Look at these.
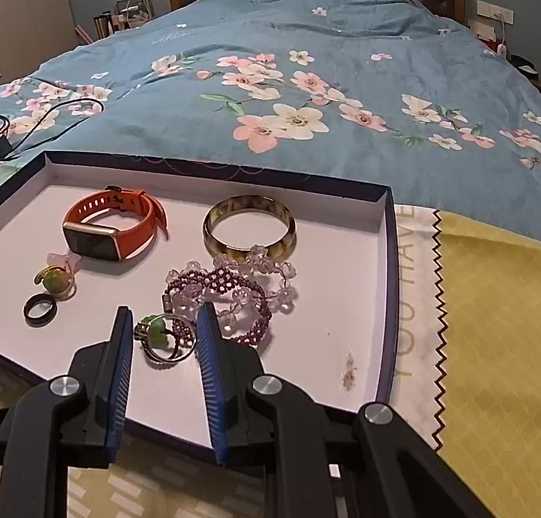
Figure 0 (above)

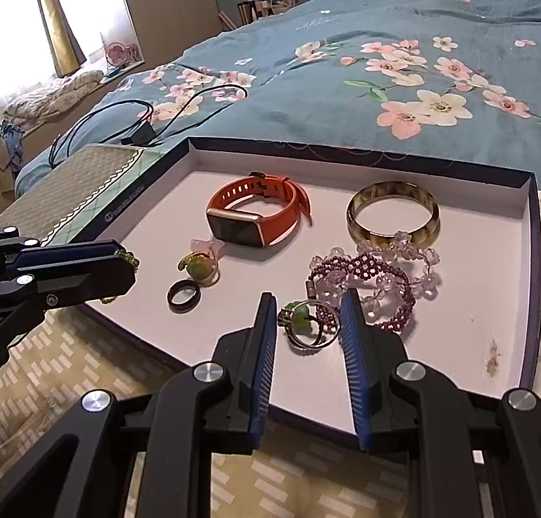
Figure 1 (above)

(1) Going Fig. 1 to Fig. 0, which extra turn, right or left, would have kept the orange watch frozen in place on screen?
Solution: Left.
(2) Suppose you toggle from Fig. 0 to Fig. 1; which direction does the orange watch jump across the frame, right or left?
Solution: Right.
